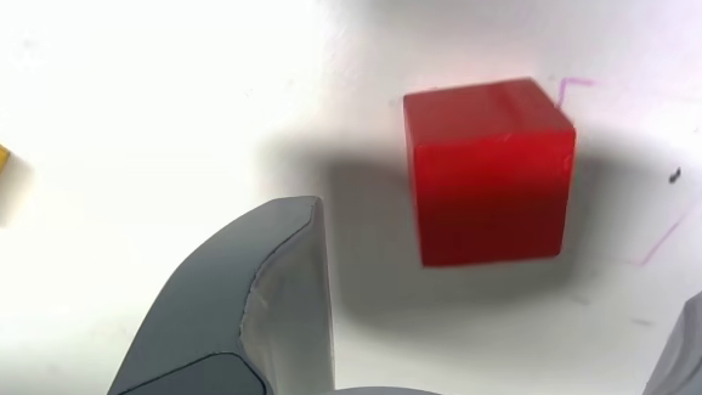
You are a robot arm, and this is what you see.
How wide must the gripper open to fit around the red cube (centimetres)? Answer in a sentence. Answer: I'd put it at 4 centimeters.
